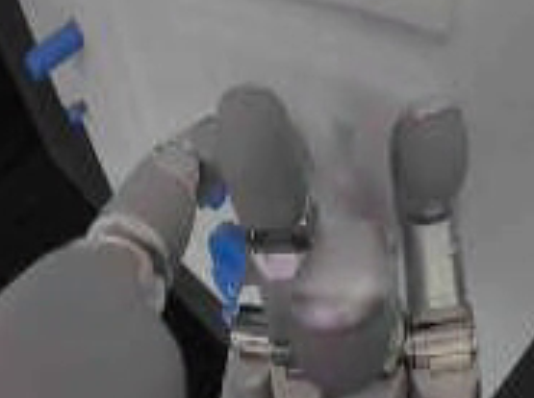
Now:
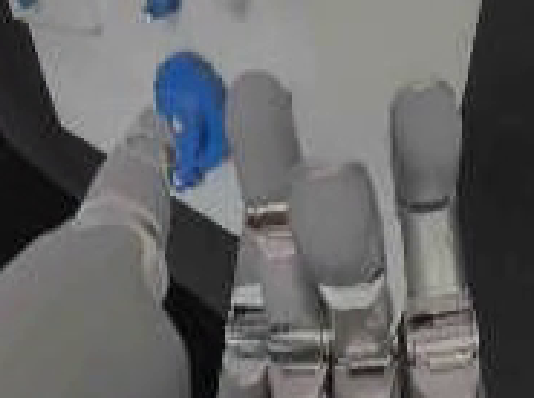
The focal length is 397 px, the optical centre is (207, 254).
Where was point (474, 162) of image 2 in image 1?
out of view
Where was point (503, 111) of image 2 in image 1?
out of view
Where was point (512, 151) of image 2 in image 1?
out of view
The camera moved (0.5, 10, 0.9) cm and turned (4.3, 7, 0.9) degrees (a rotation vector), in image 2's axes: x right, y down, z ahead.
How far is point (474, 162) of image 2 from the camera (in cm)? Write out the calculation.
In image 1: out of view, so can't triangulate
Depth ≈ 14.2 cm
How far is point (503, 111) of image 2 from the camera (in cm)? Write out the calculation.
In image 1: out of view, so can't triangulate
Depth ≈ 12.3 cm
